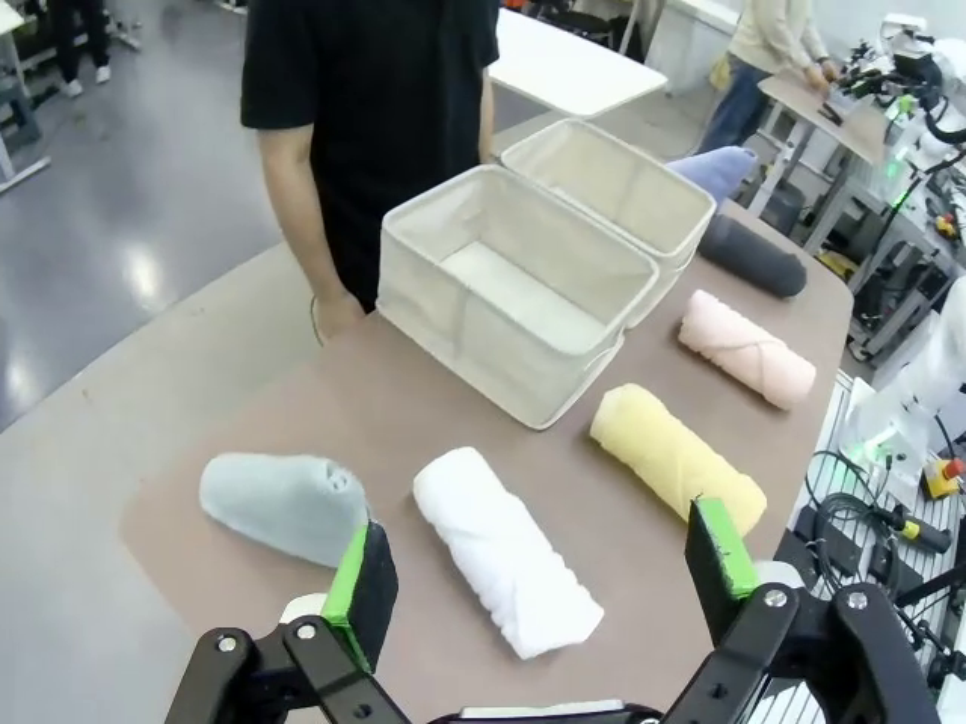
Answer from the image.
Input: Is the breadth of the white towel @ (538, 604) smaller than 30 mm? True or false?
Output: False.
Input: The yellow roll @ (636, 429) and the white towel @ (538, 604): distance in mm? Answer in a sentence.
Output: distance from the yellow roll @ (636, 429) to the white towel @ (538, 604) is roughly 227 mm
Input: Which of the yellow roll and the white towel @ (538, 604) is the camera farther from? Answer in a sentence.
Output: Out of the yellow roll and the white towel @ (538, 604), the one further from the camera is the yellow roll.
